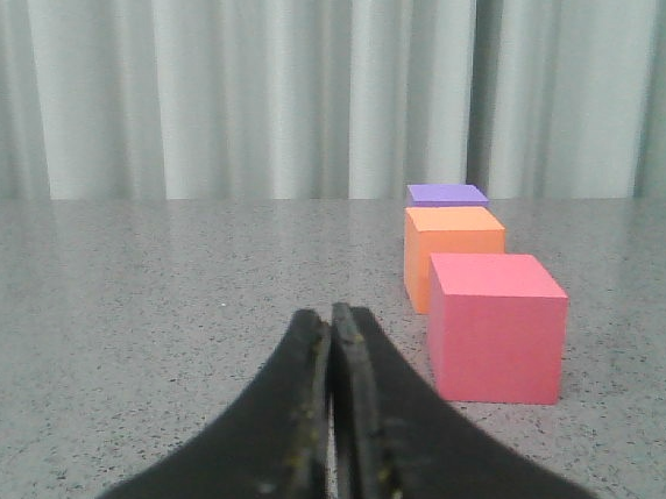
The depth of pixel column 176, row 94 is 68.1 centimeters.
The difference in camera distance, pixel column 227, row 100 minus pixel column 608, row 443, is 43.5 centimeters.
The scene depth at pixel column 86, row 473 is 25.5 centimeters.
The range from the camera to pixel column 457, row 236 is 38.5 centimeters.
From the lens, pixel column 650, row 199 is about 71.3 centimeters away.
The scene depth at pixel column 104, row 129 is 71.2 centimeters.
